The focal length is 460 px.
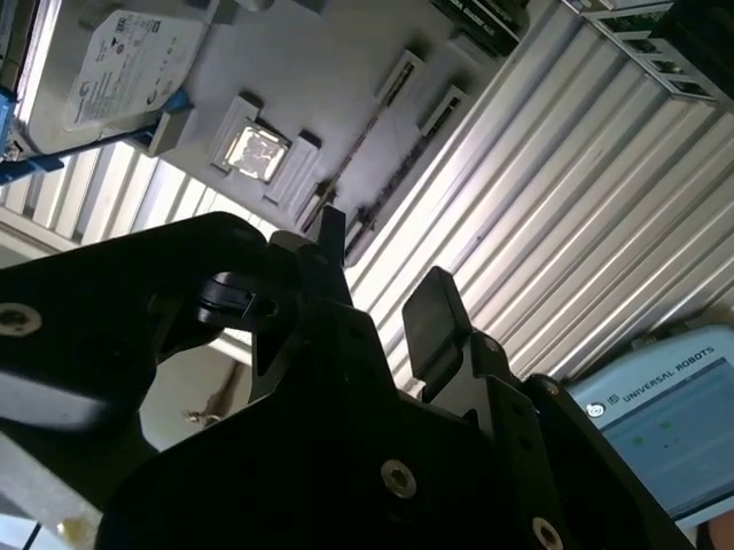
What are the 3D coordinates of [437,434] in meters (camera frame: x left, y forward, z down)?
(-0.013, 0.081, 0.029)

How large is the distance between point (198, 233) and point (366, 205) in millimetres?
243

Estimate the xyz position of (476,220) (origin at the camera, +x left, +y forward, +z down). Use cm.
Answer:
(-8.5, 35.0, -4.2)

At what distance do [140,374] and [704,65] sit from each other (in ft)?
0.732

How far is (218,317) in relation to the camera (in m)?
0.097

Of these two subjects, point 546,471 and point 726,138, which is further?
point 726,138

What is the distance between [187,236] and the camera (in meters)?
0.098

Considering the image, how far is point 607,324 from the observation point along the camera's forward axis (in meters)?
0.389

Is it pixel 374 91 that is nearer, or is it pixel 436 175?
pixel 374 91

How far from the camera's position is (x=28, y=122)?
0.180 meters

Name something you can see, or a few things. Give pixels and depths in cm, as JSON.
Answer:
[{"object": "ram", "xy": [366, 155], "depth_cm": 32.0}]

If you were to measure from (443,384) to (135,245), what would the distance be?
0.080 meters

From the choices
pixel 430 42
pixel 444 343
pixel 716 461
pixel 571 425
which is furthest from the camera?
pixel 716 461

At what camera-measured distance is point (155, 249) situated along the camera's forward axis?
9.1cm

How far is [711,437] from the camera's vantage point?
1.323ft

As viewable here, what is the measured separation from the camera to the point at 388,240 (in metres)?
0.360

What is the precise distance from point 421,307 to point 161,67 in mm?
215

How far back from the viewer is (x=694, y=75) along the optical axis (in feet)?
0.619
